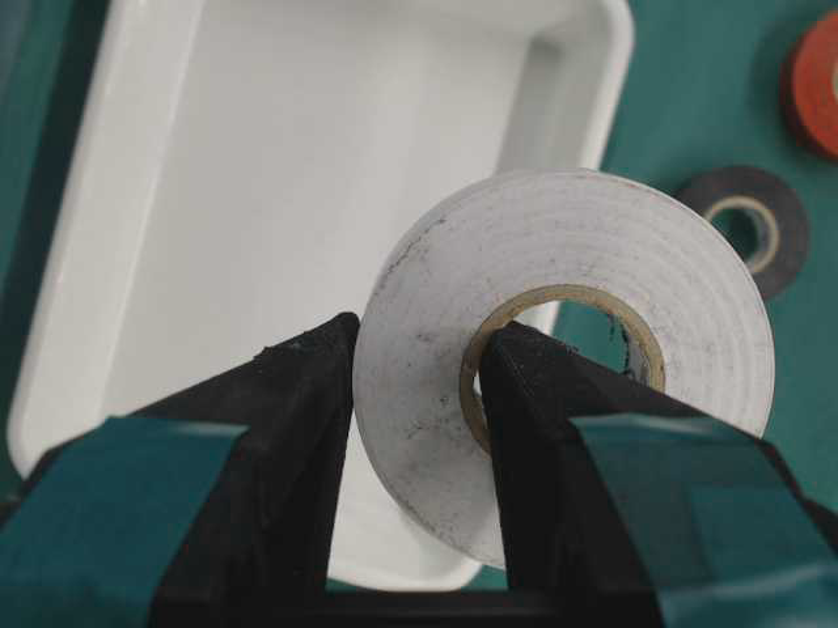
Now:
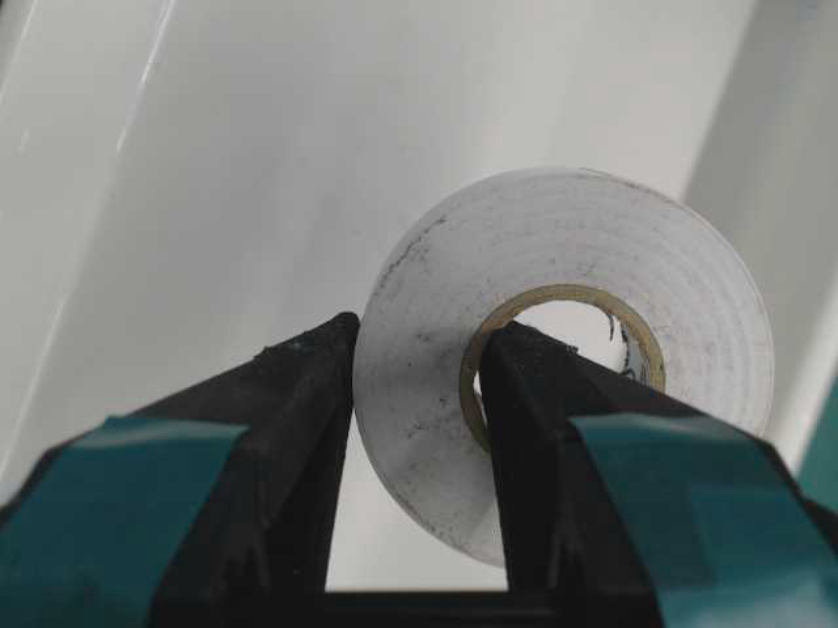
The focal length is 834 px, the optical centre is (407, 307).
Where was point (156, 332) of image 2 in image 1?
[175, 323]
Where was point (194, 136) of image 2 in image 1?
[185, 205]
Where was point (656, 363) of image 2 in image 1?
moved
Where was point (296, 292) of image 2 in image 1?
[255, 291]
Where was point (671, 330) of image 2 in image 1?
moved
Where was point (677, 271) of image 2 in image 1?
moved
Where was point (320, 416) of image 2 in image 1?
on the gripper
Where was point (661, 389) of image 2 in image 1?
moved
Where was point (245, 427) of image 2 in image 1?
on the gripper
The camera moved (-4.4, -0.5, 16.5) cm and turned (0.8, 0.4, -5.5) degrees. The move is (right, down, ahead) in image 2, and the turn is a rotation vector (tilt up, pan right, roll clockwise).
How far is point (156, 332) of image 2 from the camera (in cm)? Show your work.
Same point in image 1: (175, 323)
Lens distortion: small
Corrected for the turn = (175, 323) rotated by (-0.8, -0.4, 5.5) degrees = (168, 312)
Disparity in y = 312 − 332 = -20 px
Pixels from centre = 312 − 307 = 5 px
Depth = (focal length × move down − pixels from centre × move ahead) / disparity = (834 × (-0.5) − 5 × 16.5) / (-20) = (-417 − 82.5) / (-20) = -499.5 / (-20) = 25.0 cm
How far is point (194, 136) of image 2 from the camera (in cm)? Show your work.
Same point in image 1: (185, 205)
Lens distortion: small
Corrected for the turn = (185, 205) rotated by (-0.8, -0.4, 5.5) degrees = (189, 196)
Disparity in y = 196 − 136 = 60 px
Pixels from centre = 196 − 307 = -111 px
Depth = (focal length × move down − pixels from centre × move ahead) / disparity = (834 × (-0.5) − (-111) × 16.5) / 60 = (-417 − (-1831.5)) / 60 = 1414.5 / 60 = 23.6 cm
